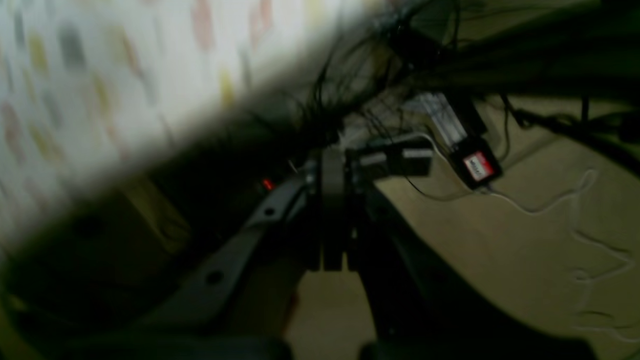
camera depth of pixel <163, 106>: 0.152 m.
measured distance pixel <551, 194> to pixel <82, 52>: 0.787 m.
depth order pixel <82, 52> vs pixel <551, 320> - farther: Pixel <551, 320>.
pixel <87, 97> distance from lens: 0.158 m.
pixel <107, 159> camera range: 0.164 m.
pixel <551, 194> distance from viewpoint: 0.606 m.
